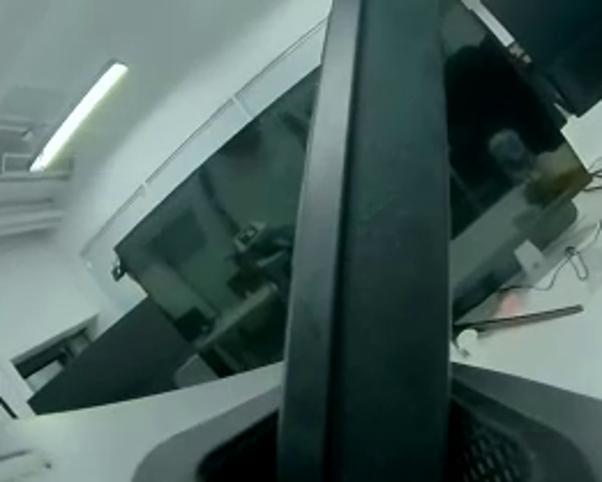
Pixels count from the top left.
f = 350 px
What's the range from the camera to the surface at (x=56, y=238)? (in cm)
370.6 centimeters
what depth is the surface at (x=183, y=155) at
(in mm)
3224 millimeters
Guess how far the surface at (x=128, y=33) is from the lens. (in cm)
290.2 centimeters
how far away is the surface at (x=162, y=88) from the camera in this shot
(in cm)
315.9 centimeters
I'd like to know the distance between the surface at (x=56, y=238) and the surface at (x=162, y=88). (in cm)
207.9 centimeters
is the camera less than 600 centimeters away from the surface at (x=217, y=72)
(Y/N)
Y
